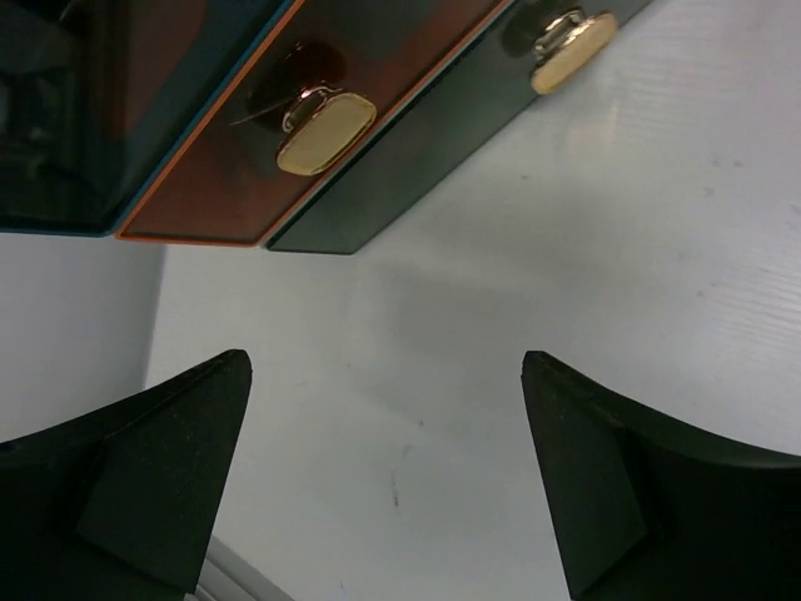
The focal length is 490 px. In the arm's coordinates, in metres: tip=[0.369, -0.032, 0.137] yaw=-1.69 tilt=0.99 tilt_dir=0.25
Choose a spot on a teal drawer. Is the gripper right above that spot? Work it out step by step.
Teal drawer: at (444, 125)
Going straight down, the gripper lands at: (516, 337)
Gap right in the picture ≈ -0.015 m
Gap up in the picture ≈ 0.100 m
Picture right, in the arm's axes = (cos(yaw), sin(yaw)) = (cos(-1.69), sin(-1.69)) = (-0.119, -0.993)
Picture up, in the arm's axes = (-sin(yaw), cos(yaw)) = (0.993, -0.119)
Move = gap right · picture right + gap up · picture up = -0.015 · (-0.119, -0.993) + 0.100 · (0.993, -0.119) = (0.101, 0.003) m
Goal = tip + move = (0.369, -0.032) + (0.101, 0.003) = (0.470, -0.029) m
Distance to move = √(0.101² + 0.003²) = 0.101 m
Lined up (within 0.02 m)? 0.101 ≥ 0.02, so no
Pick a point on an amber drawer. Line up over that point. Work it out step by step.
Amber drawer: at (239, 182)
Going straight down, the gripper lands at: (516, 337)
Gap right in the picture ≈ -0.065 m
Gap up in the picture ≈ 0.064 m
Picture right, in the arm's axes = (cos(yaw), sin(yaw)) = (cos(-1.69), sin(-1.69)) = (-0.119, -0.993)
Picture up, in the arm's axes = (-sin(yaw), cos(yaw)) = (0.993, -0.119)
Move = gap right · picture right + gap up · picture up = -0.065 · (-0.119, -0.993) + 0.064 · (0.993, -0.119) = (0.071, 0.057) m
Goal = tip + move = (0.369, -0.032) + (0.071, 0.057) = (0.440, 0.025) m
Distance to move = √(0.071² + 0.057²) = 0.091 m
Lined up to begin with (within 0.02 m)? 0.091 ≥ 0.02, so no
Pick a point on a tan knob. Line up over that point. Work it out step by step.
Tan knob: at (327, 132)
Going straight down, the gripper lands at: (516, 337)
Gap right in the picture ≈ -0.027 m
Gap up in the picture ≈ 0.077 m
Picture right, in the arm's axes = (cos(yaw), sin(yaw)) = (cos(-1.69), sin(-1.69)) = (-0.119, -0.993)
Picture up, in the arm's axes = (-sin(yaw), cos(yaw)) = (0.993, -0.119)
Move = gap right · picture right + gap up · picture up = -0.027 · (-0.119, -0.993) + 0.077 · (0.993, -0.119) = (0.080, 0.018) m
Goal = tip + move = (0.369, -0.032) + (0.080, 0.018) = (0.449, -0.014) m
Distance to move = √(0.080² + 0.018²) = 0.082 m
Lined up to begin with (within 0.02 m)? 0.082 ≥ 0.02, so no
